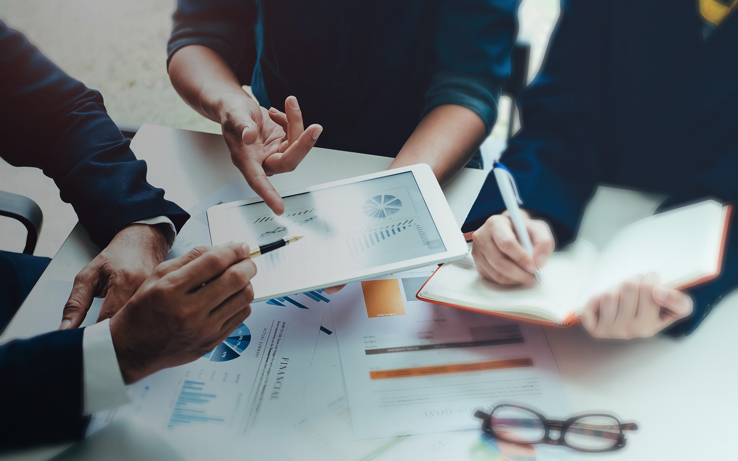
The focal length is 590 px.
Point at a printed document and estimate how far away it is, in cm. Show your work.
Position in the image: (435, 361)
Edge pixels: (337, 339), (561, 385)
Size in pixels = sqrt((561 - 337)^2 + (385 - 339)^2) = 229 px
Actual size: about 20.0 cm
Distance from the camera = focal length * actual size / size in pixels = 590 * 20.0 / 229 = 51.5 cm
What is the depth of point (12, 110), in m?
0.67
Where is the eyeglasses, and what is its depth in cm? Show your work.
Position in the image: (567, 429)
Edge pixels: (474, 415), (636, 429)
Size in pixels = sqrt((636 - 474)^2 + (429 - 415)^2) = 163 px
Actual size: about 13.0 cm
Distance from the camera = focal length * actual size / size in pixels = 590 * 13.0 / 163 = 47.1 cm
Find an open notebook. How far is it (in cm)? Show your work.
Position in the image: (592, 268)
Edge pixels: (421, 299), (725, 235)
Size in pixels = sqrt((725 - 421)^2 + (299 - 235)^2) = 311 px
Actual size: about 27.6 cm
Distance from the camera = focal length * actual size / size in pixels = 590 * 27.6 / 311 = 52.4 cm
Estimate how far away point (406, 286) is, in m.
0.58
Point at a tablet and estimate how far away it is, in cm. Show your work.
Position in the image: (345, 230)
Edge pixels: (214, 243), (453, 217)
Size in pixels = sqrt((453 - 214)^2 + (243 - 217)^2) = 240 px
Actual size: about 22.7 cm
Distance from the camera = focal length * actual size / size in pixels = 590 * 22.7 / 240 = 55.8 cm
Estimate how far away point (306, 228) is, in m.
0.56
